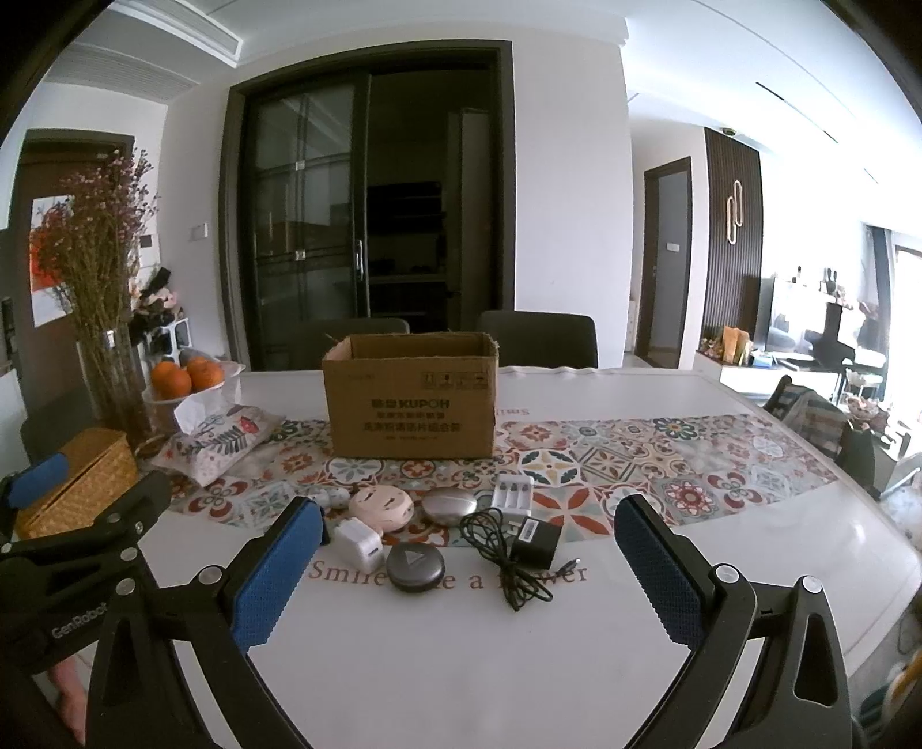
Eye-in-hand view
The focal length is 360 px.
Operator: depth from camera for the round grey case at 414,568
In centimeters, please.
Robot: 28.6 cm
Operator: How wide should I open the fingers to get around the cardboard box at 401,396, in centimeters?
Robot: 22.1 cm
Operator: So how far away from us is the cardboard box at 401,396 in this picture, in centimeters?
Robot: 44.5 cm
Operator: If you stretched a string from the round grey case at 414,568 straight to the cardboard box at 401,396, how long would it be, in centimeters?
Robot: 22.2 cm
